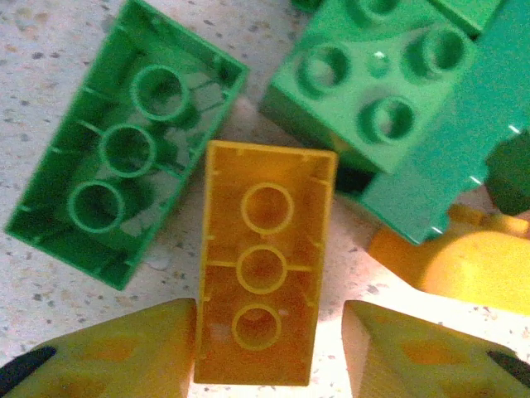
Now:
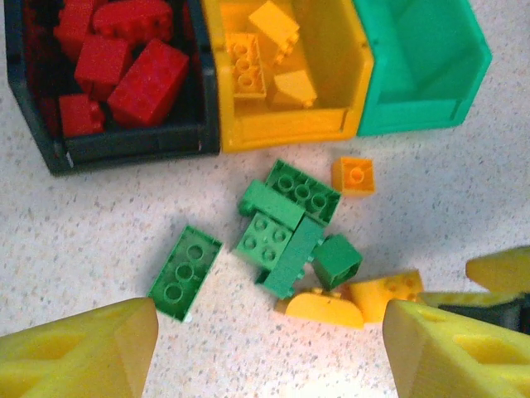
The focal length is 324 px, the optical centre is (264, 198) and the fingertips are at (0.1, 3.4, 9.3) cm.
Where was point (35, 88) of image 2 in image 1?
out of view
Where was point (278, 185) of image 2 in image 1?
out of view
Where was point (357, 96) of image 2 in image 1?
out of view
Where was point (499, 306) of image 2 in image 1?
out of view
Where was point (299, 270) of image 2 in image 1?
[479, 163]
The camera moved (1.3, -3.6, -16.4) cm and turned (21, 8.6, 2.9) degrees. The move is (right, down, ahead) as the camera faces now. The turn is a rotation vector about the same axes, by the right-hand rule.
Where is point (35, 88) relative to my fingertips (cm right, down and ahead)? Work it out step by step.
Match in image 1: out of view, so can't triangulate
Depth ≈ 19.5 cm
Right of the camera ≈ -14.1 cm
Down from the camera ≈ -6.7 cm
From the fingertips = (right, down, depth) − fingertips = (-14.1, -6.7, 19.5) − (0.1, 3.4, 9.3) = (-14.2, -10.1, 10.2) cm
Would closing now pinch that exact spot? no
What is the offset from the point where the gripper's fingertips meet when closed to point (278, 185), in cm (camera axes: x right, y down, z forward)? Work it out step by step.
Match in image 1: out of view, so can't triangulate
Depth ≈ 26.7 cm
Right of the camera = (x − centre x) × depth ÷ focal length = (278 − 264) × 26.7 ÷ 324 = 1.2 cm
Down from the camera = (y − centre y) × depth ÷ focal length = (185 − 198) × 26.7 ÷ 324 = -1.1 cm
From the fingertips = (right, down, depth) − fingertips = (1.2, -1.1, 26.7) − (0.1, 3.4, 9.3) = (1.1, -4.5, 17.4) cm
Would closing now pinch that exact spot? no
